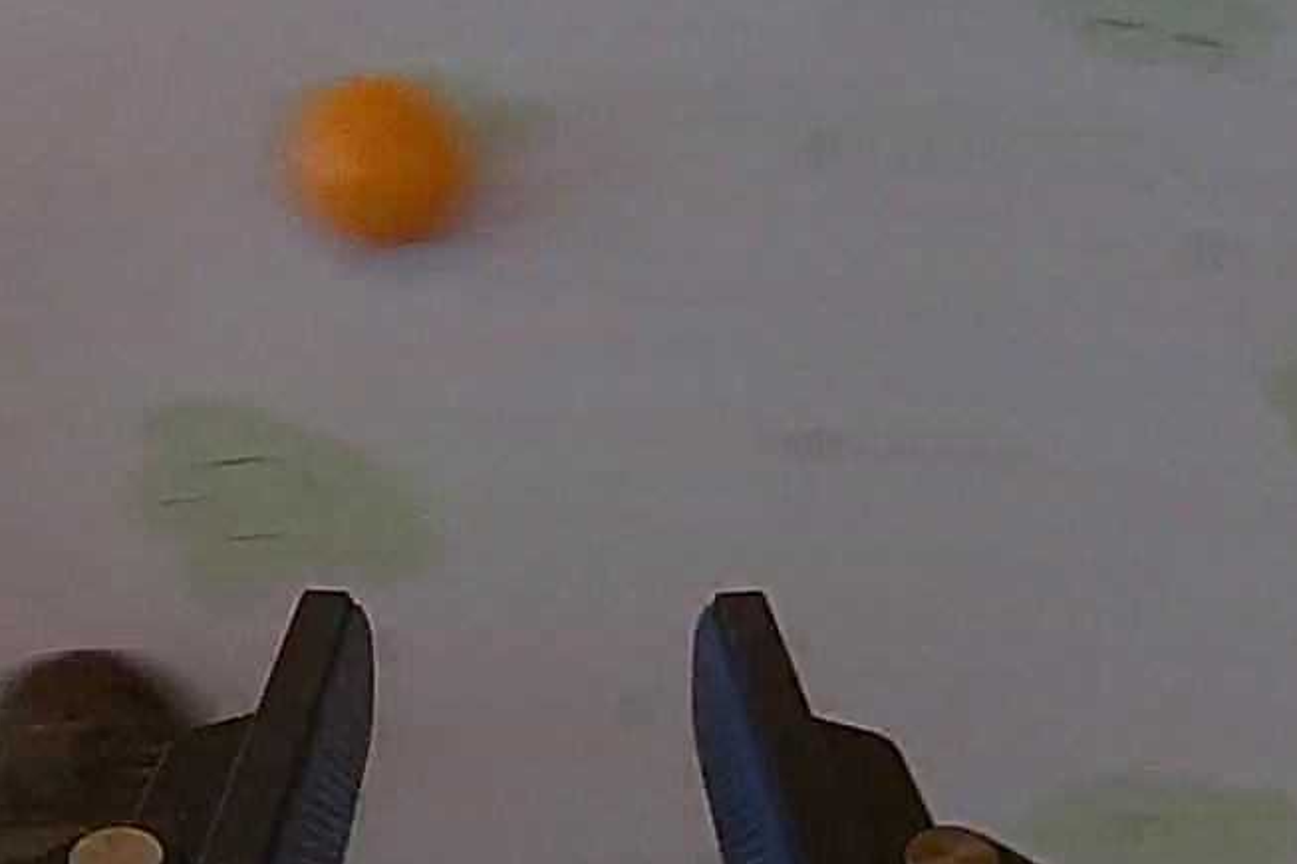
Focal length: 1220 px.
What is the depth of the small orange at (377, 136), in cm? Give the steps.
True size ~ 3.6 cm
Opposite edges: (377, 76), (377, 245)
Size in pixels = 245 - 76 = 169 px
Distance from the camera = focal length * true size / size in pixels = 1220 * 3.6 / 169 = 26.0 cm
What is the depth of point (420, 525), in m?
0.228
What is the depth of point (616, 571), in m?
0.218
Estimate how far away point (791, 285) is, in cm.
24.7
